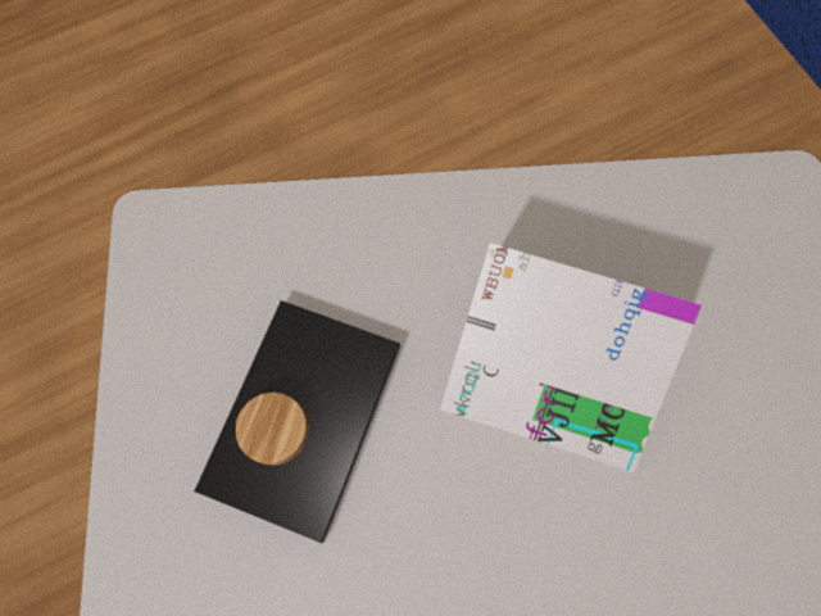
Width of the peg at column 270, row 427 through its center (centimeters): 3 centimetres
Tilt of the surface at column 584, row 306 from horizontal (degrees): 34 deg
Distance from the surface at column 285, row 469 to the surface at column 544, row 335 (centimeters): 12 centimetres
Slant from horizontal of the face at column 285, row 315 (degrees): 0 deg
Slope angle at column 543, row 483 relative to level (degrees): 0 deg
